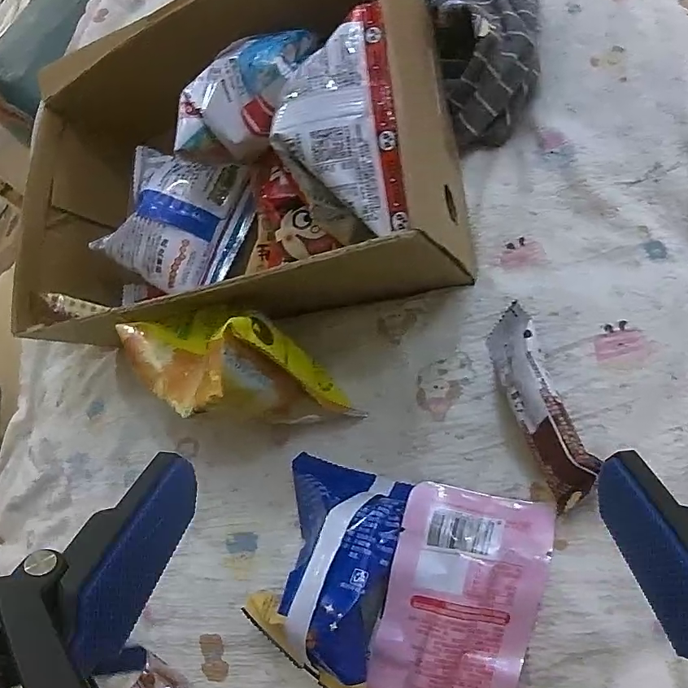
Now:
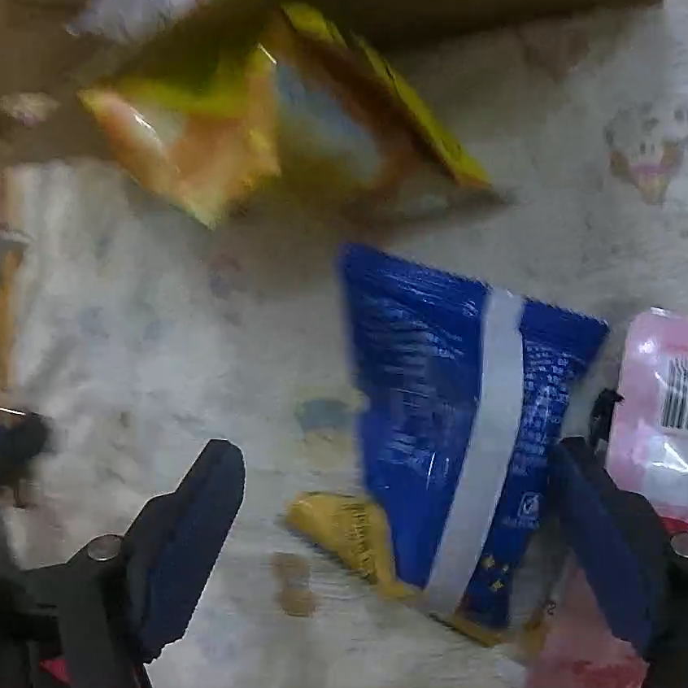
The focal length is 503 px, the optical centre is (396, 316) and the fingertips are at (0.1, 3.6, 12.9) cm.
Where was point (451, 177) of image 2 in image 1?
[320, 406]
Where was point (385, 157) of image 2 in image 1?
[281, 393]
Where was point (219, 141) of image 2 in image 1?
[190, 369]
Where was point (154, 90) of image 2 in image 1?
[157, 330]
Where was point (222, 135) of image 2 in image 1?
[192, 365]
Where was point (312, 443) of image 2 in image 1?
[236, 561]
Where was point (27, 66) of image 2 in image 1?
[55, 263]
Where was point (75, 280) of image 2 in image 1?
[66, 430]
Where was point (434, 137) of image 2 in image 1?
[310, 385]
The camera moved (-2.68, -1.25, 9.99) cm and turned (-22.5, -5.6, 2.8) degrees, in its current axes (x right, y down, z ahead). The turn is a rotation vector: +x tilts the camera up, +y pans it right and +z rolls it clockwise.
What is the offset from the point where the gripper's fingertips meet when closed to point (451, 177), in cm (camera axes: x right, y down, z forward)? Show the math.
In image 1: (320, 406)
Lens distortion: small
With the camera's turn undone = (320, 406) rotated by (22.5, 5.6, -2.8) degrees = (370, 208)
Shift in x = 370 - 451 = -81 px
Pixels from centre = 370 - 396 = -26 px
Depth = (focal length * move right - pixels from centre * move ahead) / shift = (503 * (-2.68) - (-26) * 9.99) / (-81) = (-1348.04 - (-259.74)) / (-81) = -1088.3 / (-81) = 13.4 cm
Right of the camera = (x - centre x) * depth / focal length = (451 - 396) * 13.4 / 503 = 1.5 cm
Down from the camera = (y - centre y) * depth / focal length = (177 - 316) * 13.4 / 503 = -3.7 cm
Offset = (right, down, depth) - fingertips = (1.5, -3.7, 13.4) - (0.1, 3.6, 12.9) = (1.4, -7.3, 0.5) cm
Between the fingers? no
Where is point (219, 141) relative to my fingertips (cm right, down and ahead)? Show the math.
In image 1: (190, 369)
Lens distortion: too large to triangulate
Depth by eye ~ 11.4 cm
Right of the camera ~ -4.4 cm
Down from the camera ~ -4.3 cm
Offset = (right, down, depth) - fingertips = (-4.4, -4.3, 11.4) - (0.1, 3.6, 12.9) = (-4.5, -7.9, -1.5) cm
Between the fingers? no
